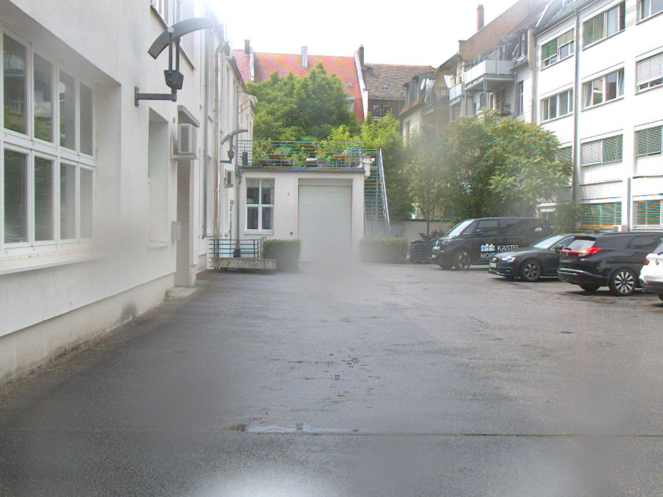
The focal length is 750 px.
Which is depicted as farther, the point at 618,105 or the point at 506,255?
the point at 618,105

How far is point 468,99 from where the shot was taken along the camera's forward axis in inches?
2218

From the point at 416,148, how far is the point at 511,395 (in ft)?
135

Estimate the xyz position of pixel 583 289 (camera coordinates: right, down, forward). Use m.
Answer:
(5.94, 0.93, 17.85)

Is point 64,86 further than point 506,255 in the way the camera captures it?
No

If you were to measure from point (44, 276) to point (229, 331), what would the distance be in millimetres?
3345

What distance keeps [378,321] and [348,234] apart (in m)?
23.3

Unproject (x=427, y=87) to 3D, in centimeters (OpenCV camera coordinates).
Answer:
(797, -1270, 6227)

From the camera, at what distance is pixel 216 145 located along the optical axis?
986 inches

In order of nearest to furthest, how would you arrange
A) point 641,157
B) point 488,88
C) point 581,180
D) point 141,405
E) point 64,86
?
point 141,405, point 64,86, point 641,157, point 581,180, point 488,88

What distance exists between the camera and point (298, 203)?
34.1 m

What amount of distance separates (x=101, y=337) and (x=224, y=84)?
64.7 ft

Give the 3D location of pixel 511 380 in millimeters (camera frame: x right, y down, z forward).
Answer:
(1672, 1169, 7015)

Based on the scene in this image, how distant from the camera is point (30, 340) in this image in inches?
269

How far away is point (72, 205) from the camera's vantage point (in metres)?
9.25

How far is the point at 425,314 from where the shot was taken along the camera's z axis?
496 inches

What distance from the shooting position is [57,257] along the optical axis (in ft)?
25.4

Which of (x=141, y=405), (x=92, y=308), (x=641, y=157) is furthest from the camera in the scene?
(x=641, y=157)

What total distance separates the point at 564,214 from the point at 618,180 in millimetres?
2977

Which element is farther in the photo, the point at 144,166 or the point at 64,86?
the point at 144,166

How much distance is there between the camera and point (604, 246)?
1756 centimetres

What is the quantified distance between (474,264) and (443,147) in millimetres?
13092

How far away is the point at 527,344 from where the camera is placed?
30.8 ft
